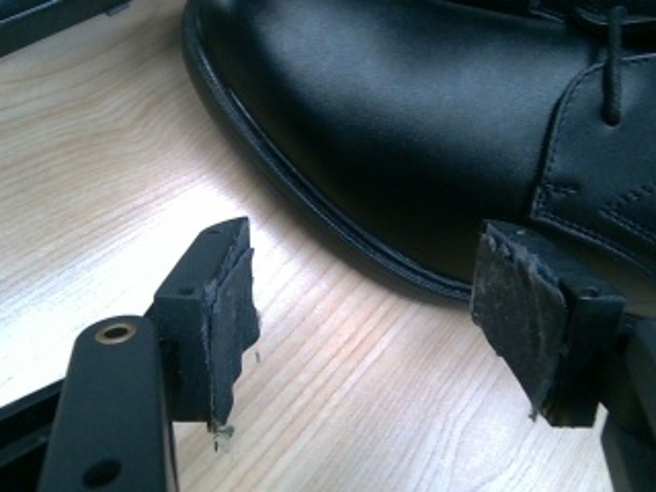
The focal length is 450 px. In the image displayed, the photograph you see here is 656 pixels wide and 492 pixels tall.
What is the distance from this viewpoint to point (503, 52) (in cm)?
14.2

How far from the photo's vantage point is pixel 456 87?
5.63 inches

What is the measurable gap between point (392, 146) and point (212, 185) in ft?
0.227

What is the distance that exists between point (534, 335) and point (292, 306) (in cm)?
9.4

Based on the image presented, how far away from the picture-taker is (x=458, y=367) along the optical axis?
17.2 centimetres

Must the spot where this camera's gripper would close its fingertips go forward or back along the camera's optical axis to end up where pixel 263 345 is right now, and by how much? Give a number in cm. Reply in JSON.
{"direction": "forward", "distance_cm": 4.1}

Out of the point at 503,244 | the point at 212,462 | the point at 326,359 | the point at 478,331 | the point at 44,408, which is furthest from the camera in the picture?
the point at 478,331

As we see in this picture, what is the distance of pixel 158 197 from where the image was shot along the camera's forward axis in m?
0.160

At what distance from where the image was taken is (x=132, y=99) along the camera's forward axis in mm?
171

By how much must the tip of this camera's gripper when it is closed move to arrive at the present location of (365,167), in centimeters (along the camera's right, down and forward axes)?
(0.5, -2.8, 3.8)

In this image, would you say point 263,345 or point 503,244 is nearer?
point 503,244

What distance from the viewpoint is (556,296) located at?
74 millimetres

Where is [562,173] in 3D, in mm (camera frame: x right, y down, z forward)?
(74, -23, 142)

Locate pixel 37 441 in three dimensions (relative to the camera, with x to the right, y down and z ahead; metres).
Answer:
(-0.041, 0.028, 0.061)

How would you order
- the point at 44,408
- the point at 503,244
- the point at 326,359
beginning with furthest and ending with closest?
the point at 326,359 > the point at 503,244 > the point at 44,408

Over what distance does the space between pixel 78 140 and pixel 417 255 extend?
13.0cm

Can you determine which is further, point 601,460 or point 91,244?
point 601,460

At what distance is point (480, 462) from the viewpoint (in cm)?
16.1

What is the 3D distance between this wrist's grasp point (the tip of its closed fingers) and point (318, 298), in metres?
0.057

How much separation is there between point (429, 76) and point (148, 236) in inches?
4.28

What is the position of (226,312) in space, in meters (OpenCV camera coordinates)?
(-0.019, 0.013, 0.083)

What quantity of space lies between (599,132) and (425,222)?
60mm

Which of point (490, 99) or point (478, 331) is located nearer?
point (490, 99)

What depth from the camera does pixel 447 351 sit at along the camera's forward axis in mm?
173

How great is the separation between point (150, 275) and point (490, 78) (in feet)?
0.423

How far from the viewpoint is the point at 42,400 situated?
6.5 centimetres

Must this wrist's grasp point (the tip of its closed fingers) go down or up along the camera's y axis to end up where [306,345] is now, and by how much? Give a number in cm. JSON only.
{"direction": "down", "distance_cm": 3.3}
